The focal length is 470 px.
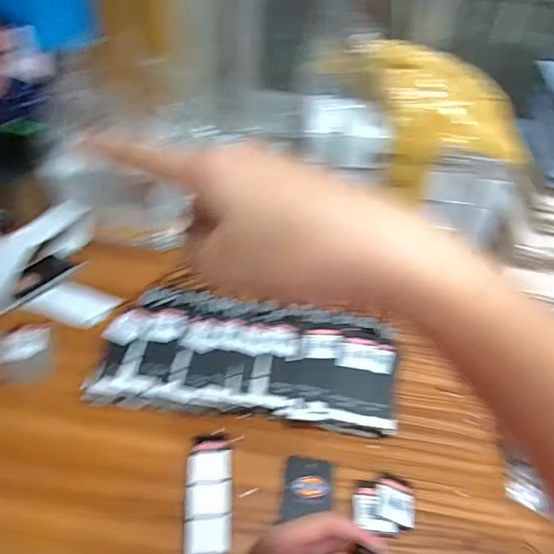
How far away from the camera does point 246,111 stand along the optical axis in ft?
2.685

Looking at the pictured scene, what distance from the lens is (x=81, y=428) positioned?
52.7cm

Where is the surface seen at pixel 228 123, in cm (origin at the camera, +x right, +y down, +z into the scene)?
(-8.0, -25.7, 80.6)

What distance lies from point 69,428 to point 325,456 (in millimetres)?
284

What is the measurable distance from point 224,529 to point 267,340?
8.71 inches

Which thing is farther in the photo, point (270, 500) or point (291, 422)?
point (291, 422)

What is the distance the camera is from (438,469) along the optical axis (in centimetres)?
48.9

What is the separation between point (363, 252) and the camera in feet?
0.512

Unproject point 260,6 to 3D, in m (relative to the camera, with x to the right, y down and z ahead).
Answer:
(-0.026, -0.421, 0.755)

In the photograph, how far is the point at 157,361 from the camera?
0.549 meters

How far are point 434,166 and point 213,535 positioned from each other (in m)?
0.502

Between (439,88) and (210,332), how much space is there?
42.1 centimetres

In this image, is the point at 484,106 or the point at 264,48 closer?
the point at 484,106

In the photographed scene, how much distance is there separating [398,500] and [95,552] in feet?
1.008

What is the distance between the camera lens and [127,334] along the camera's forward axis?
1.866 ft

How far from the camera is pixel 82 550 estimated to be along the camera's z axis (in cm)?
45.7

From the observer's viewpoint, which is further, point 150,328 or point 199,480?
point 150,328

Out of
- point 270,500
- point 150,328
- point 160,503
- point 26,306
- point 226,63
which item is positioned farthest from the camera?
point 226,63

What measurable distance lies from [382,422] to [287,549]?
0.793ft

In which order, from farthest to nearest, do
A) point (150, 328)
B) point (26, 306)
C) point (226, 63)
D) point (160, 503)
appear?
point (226, 63), point (26, 306), point (150, 328), point (160, 503)

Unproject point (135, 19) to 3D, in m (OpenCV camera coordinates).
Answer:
(-0.191, -0.348, 0.658)

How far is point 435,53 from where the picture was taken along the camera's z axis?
1.992 ft

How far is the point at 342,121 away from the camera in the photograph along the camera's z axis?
60.6 centimetres
